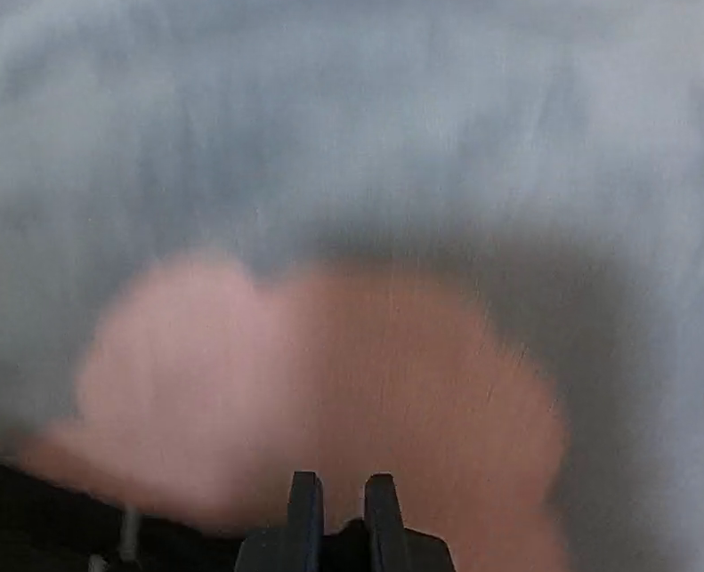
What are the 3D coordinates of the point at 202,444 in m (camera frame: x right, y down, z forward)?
(-0.040, 0.042, 0.138)

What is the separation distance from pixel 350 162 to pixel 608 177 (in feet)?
0.274

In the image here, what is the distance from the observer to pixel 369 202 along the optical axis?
0.163 metres

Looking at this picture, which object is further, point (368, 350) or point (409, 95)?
point (409, 95)

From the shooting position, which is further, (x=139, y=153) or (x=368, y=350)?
(x=139, y=153)

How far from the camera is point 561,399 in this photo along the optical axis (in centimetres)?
13.7

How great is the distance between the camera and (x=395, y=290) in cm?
15.2

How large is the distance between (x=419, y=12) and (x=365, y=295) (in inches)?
4.70

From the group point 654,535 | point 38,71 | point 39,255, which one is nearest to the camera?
point 654,535

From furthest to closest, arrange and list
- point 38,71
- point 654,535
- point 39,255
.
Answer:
point 38,71 > point 39,255 > point 654,535

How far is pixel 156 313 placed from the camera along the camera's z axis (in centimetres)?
15.4

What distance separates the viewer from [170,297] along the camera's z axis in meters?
0.155

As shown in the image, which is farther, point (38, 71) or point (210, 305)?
point (38, 71)

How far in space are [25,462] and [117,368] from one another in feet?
0.142

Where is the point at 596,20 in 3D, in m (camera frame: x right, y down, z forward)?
(0.099, -0.111, 0.189)

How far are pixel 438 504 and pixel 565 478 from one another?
3.5 centimetres

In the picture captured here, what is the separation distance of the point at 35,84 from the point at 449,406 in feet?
0.695

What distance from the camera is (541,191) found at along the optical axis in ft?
0.528

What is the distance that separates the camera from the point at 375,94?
17.8cm

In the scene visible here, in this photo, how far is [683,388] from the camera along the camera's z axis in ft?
0.444

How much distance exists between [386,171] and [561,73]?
0.258 feet

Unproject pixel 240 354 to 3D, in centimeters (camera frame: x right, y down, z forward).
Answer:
(-3.1, 1.9, 14.7)

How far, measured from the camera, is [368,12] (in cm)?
19.4
